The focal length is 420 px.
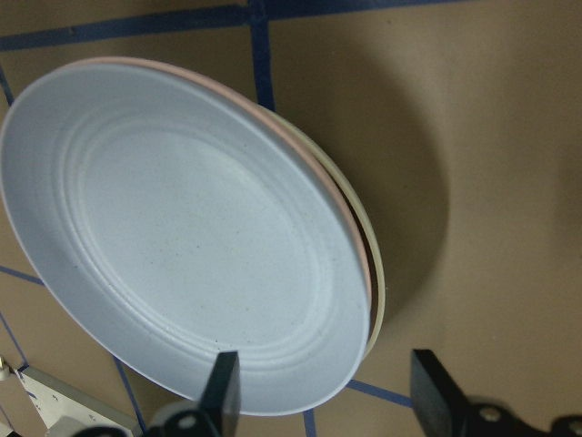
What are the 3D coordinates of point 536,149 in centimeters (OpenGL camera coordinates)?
(10.0, 2.8, -17.2)

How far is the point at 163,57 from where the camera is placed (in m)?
0.240

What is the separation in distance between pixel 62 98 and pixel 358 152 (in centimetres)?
14.8

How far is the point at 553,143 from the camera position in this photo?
0.168m

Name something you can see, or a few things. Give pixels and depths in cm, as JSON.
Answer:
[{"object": "pale blue plate", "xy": [183, 237], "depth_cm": 26.6}]

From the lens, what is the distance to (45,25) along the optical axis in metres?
0.271

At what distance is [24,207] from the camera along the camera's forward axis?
26.6 centimetres

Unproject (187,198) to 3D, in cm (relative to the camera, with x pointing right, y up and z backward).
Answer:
(-6.2, 1.2, -24.9)

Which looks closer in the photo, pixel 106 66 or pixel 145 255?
pixel 106 66

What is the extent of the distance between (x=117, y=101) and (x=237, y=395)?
14.5 cm

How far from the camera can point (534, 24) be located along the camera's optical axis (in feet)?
0.502

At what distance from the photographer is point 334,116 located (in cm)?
20.8

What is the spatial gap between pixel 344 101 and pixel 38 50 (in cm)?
22.3

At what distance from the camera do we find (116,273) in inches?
11.92

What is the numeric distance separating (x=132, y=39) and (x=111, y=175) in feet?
0.263

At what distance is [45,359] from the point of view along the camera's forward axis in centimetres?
56.5

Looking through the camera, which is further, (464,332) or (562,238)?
(464,332)

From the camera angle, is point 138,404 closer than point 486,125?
No
